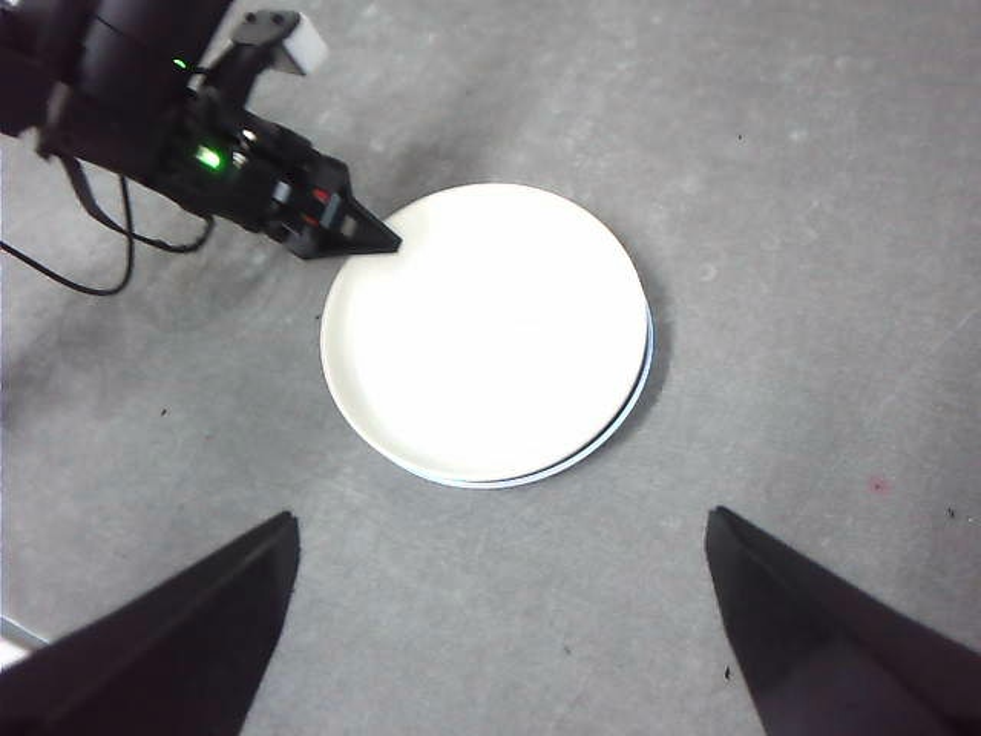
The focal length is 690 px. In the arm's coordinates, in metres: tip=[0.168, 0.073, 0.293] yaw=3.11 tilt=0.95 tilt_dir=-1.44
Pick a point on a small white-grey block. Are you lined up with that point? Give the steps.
Small white-grey block: at (288, 43)
Going straight down, the gripper lands at: (612, 710)
Error right in the image ≈ -0.137 m
Error up in the image ≈ 0.303 m
Image right, in the arm's axes = (cos(yaw), sin(yaw)) = (cos(3.11), sin(3.11)) = (-1.000, 0.032)
Image up, in the arm's axes = (-sin(yaw), cos(yaw)) = (-0.032, -1.000)
Move = error right * image right + error up * image up = -0.137 * (-1.000, 0.032) + 0.303 * (-0.032, -1.000) = (0.127, -0.307) m
Target = tip + move = (0.168, 0.073) + (0.127, -0.307) = (0.295, -0.234) m
Length of the move = sqrt(0.127^2 + (-0.307)^2) = 0.332 m
Lined up (within 0.02 m)? 0.332 >= 0.02, so no
